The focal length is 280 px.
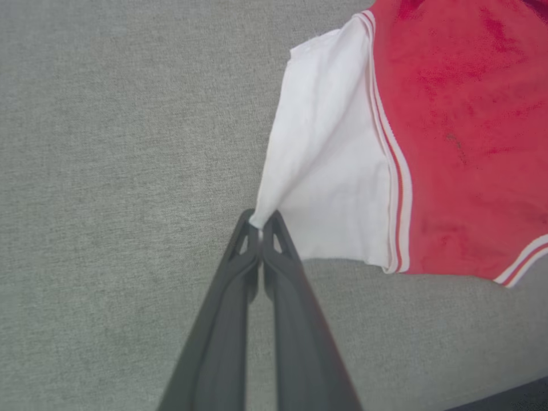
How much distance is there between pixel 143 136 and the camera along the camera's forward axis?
18.3 cm

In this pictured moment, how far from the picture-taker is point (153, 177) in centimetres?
17.8

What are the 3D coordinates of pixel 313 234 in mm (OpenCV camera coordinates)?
(24, 18, 175)

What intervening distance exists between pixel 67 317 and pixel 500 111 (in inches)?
12.83

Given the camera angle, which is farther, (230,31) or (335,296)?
(230,31)

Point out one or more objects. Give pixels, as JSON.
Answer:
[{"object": "white sleeve", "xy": [318, 170]}]

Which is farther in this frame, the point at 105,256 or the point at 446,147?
the point at 446,147

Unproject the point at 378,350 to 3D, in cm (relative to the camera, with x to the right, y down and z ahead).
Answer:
(6.5, 9.1, 17.5)

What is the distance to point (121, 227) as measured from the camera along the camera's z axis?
0.561 ft

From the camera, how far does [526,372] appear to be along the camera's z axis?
0.597ft

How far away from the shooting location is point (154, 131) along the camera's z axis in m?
0.18

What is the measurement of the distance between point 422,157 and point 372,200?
1.93 inches

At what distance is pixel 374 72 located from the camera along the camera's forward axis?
0.647ft

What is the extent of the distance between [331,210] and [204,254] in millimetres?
83

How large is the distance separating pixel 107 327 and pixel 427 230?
0.680 feet

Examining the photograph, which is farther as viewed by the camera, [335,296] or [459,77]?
[459,77]

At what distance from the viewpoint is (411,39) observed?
20.8 cm

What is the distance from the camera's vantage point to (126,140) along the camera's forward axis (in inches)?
7.15
